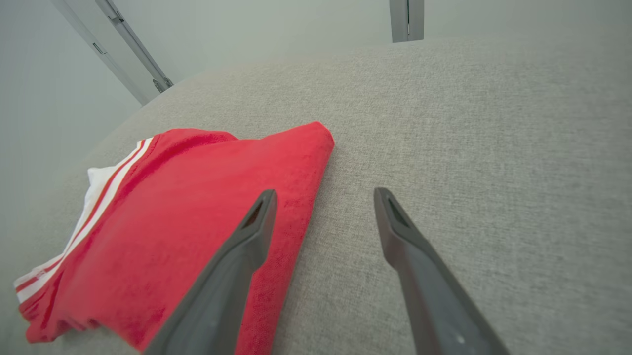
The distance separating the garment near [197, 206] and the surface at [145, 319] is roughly 6.4 centimeters.
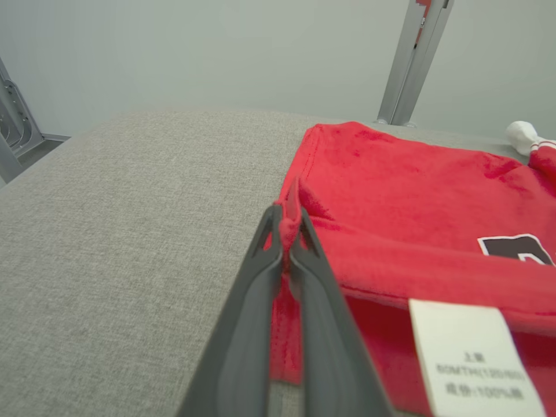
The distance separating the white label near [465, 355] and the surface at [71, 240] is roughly 22.2 centimeters.
